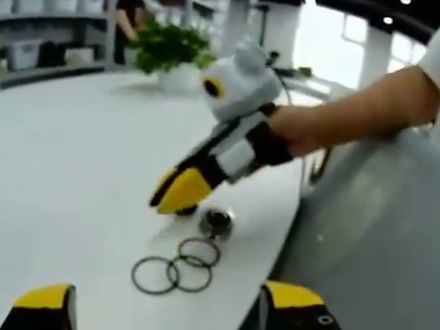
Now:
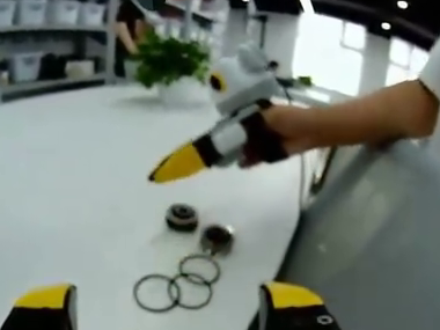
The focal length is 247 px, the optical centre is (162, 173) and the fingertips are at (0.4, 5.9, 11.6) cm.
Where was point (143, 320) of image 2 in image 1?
[140, 303]
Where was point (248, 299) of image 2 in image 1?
[247, 282]
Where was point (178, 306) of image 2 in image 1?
[177, 288]
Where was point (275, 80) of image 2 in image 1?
[275, 77]
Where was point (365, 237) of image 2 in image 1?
[364, 226]
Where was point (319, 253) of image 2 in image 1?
[317, 243]
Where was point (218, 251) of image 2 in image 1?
[217, 234]
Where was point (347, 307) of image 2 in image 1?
[346, 297]
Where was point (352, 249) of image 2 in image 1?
[352, 236]
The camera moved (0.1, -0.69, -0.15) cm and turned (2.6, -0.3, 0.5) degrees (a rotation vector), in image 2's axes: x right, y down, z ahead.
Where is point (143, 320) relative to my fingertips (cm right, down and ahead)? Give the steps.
Match in image 1: (140, 303)
Lens distortion: too large to triangulate
Depth by eye ≈ 19.1 cm
Right of the camera ≈ -1.8 cm
Down from the camera ≈ 13.0 cm
Offset = (right, down, depth) − fingertips = (-1.8, 13.0, 19.1) − (0.4, 5.9, 11.6) = (-2.2, 7.1, 7.5) cm
Between the fingers? no
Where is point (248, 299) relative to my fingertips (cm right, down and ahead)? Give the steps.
Match in image 1: (247, 282)
Lens distortion: too large to triangulate
Depth by eye ≈ 21.6 cm
Right of the camera ≈ 8.6 cm
Down from the camera ≈ 12.7 cm
Offset = (right, down, depth) − fingertips = (8.6, 12.7, 21.6) − (0.4, 5.9, 11.6) = (8.2, 6.8, 10.0) cm
Between the fingers? no
